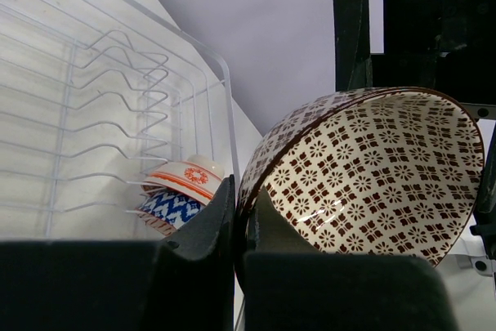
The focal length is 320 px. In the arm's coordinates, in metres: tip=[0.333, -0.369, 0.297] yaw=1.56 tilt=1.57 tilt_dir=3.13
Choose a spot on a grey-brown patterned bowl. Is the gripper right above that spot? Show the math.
Grey-brown patterned bowl: pixel (371, 171)
Spot straight below the gripper: (17, 290)
Gap right in the picture ≈ 0.052 m
Gap up in the picture ≈ 0.020 m
Picture right, in the arm's axes = (cos(yaw), sin(yaw)) = (cos(1.56), sin(1.56)) = (0.011, 1.000)
Picture up, in the arm's axes = (-sin(yaw), cos(yaw)) = (-1.000, 0.011)
Move = gap right × picture right + gap up × picture up = 0.052 × (0.011, 1.000) + 0.020 × (-1.000, 0.011) = (-0.019, 0.052) m
Goal = tip + move = (0.333, -0.369) + (-0.019, 0.052) = (0.314, -0.317) m
Length of the move = √((-0.019)² + 0.052²) = 0.055 m
Lined up (within 0.02 m)? 0.055 ≥ 0.02, so no
